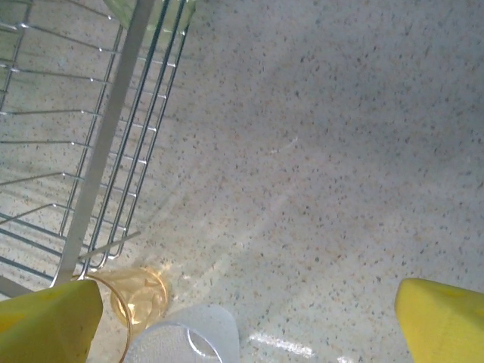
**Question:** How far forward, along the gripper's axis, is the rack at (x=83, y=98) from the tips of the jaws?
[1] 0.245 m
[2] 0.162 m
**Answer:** [1] 0.245 m

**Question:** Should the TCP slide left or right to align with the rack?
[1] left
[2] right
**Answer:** [1] left

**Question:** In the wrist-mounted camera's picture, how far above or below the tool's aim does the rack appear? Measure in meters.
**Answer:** up: 0.017 m

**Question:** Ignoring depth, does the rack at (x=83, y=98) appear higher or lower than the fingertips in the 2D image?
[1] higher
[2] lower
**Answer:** [1] higher

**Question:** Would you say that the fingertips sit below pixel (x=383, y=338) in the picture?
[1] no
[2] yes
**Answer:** [1] no

